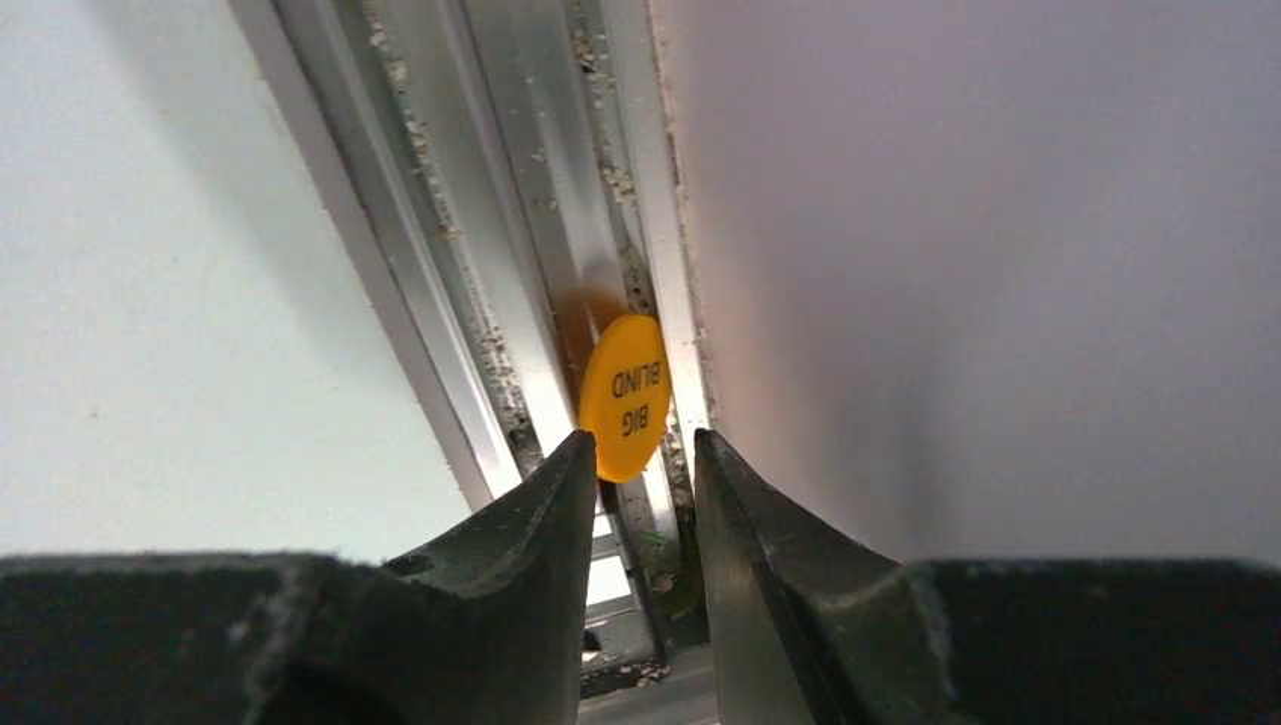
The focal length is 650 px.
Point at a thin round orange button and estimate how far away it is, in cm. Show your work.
Pixel: (624, 399)
Opposite edges: (610, 481), (640, 315)
Span in pixels = sqrt((640 - 610)^2 + (481 - 315)^2) = 169 px
True span: about 4.8 cm
Depth = focal length * true span / span in pixels = 650 * 4.8 / 169 = 18.5 cm
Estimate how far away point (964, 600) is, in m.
0.033
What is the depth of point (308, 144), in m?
0.109
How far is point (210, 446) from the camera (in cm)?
13.2
